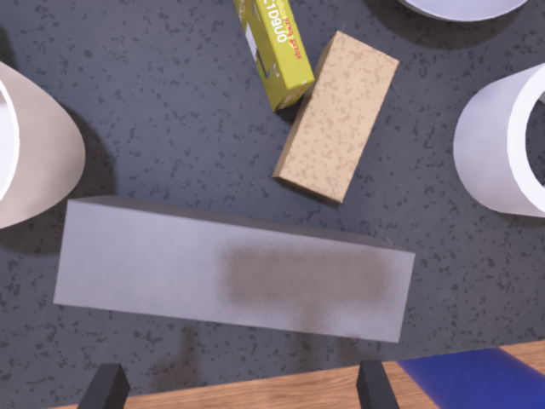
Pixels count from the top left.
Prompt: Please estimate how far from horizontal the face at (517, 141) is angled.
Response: 0 deg

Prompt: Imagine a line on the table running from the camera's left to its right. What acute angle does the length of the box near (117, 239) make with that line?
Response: 10 deg

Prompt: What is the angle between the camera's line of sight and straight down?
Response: 8 deg

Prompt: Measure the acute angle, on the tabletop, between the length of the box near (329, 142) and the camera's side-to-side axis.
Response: 68 deg

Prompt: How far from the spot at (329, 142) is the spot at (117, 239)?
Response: 5 in

